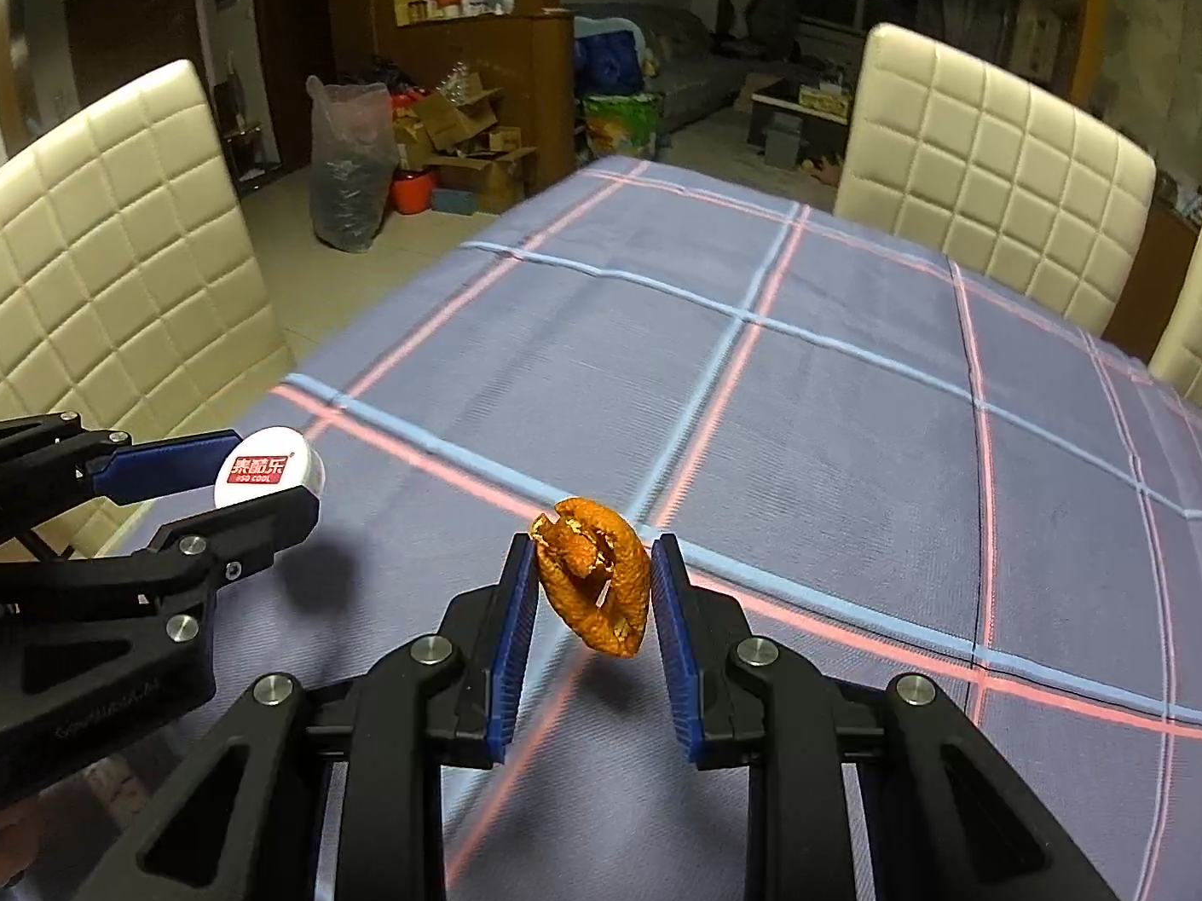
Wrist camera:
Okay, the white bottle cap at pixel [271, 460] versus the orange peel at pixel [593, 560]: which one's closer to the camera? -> The orange peel.
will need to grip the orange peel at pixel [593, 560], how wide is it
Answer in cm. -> Roughly 2.3 centimeters.
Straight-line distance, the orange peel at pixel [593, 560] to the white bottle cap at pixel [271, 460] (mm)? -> Roughly 109 millimeters.
